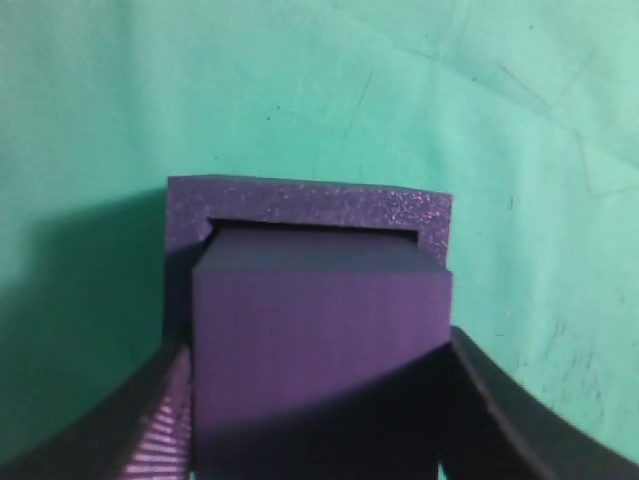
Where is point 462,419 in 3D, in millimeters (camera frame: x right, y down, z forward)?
(25, 35, 87)

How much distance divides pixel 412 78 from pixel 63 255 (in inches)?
6.91

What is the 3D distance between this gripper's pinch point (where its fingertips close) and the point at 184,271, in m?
0.04

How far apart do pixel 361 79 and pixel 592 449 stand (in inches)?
7.01

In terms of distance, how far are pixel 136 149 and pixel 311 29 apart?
0.308 feet

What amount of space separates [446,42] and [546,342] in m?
0.15

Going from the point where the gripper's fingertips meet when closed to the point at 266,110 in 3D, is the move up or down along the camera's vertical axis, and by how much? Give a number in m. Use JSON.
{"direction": "up", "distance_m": 0.075}

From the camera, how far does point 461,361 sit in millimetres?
97

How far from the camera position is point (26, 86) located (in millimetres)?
214

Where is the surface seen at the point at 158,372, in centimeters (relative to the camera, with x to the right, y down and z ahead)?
(-3.1, 2.8, 9.2)

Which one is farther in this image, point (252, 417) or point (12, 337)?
point (12, 337)

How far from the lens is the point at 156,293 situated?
0.22 meters

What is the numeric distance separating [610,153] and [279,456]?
0.21 meters

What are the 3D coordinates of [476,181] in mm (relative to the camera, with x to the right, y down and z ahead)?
(71, -19, 226)

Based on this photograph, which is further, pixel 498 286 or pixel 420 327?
pixel 498 286

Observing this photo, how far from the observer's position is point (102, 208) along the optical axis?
0.723 ft

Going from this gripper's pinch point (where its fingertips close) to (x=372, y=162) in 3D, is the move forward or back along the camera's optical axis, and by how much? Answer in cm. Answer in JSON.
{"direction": "forward", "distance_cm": 10.2}

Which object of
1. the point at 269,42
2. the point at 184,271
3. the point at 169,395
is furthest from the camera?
the point at 269,42

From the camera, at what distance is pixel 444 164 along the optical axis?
0.737 feet

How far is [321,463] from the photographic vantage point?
0.10 meters

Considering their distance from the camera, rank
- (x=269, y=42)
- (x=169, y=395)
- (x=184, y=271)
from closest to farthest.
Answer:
(x=169, y=395), (x=184, y=271), (x=269, y=42)

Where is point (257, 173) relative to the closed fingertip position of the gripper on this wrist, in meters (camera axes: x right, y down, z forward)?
(-0.028, -0.047, 0.102)

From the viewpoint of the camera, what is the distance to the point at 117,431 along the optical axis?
73 millimetres

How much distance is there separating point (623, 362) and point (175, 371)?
230 mm

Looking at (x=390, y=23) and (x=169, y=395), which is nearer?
(x=169, y=395)

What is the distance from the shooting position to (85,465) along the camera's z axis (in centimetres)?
6.4

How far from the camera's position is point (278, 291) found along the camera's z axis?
9.5 cm
